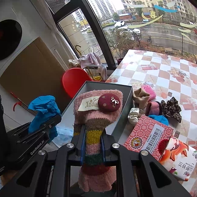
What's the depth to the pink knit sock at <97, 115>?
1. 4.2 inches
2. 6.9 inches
1. 4.2 inches
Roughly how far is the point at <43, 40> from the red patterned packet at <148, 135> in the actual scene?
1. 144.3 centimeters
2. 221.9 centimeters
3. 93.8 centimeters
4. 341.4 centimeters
1. 144.3 centimeters
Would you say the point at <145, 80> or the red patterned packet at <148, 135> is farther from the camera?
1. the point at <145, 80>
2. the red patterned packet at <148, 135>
1. the point at <145, 80>
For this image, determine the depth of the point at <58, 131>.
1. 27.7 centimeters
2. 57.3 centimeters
1. 27.7 centimeters
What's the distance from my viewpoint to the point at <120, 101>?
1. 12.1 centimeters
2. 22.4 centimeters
1. 12.1 centimeters
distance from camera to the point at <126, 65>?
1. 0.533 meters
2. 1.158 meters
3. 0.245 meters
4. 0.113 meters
1. 0.533 meters
